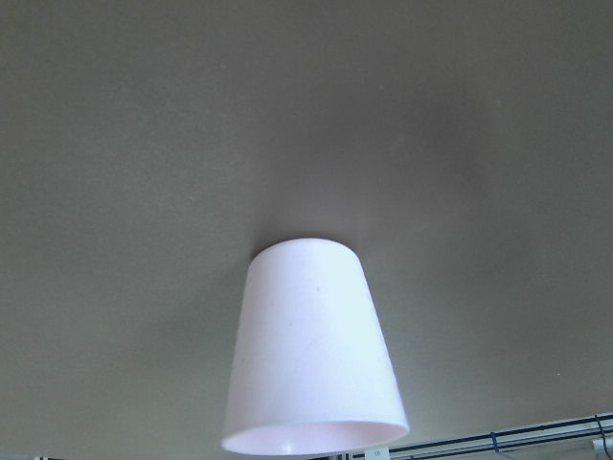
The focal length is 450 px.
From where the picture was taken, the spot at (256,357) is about 17.4 cm away.
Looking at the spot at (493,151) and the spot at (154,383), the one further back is the spot at (154,383).
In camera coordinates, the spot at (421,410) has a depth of 54.3 cm.
